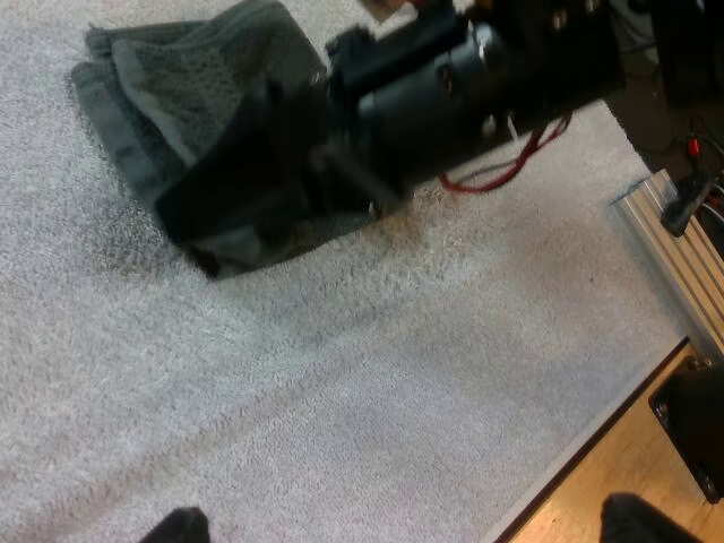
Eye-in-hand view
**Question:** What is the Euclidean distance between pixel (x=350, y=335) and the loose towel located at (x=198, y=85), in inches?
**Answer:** approximately 6.0 inches

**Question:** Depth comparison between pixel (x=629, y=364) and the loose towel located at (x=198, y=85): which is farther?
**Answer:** pixel (x=629, y=364)

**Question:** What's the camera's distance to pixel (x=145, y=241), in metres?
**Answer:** approximately 0.331 metres

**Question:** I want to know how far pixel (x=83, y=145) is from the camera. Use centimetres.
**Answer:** approximately 32.8 centimetres

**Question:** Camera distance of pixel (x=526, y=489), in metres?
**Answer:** approximately 0.415 metres

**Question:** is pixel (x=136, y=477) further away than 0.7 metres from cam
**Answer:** no

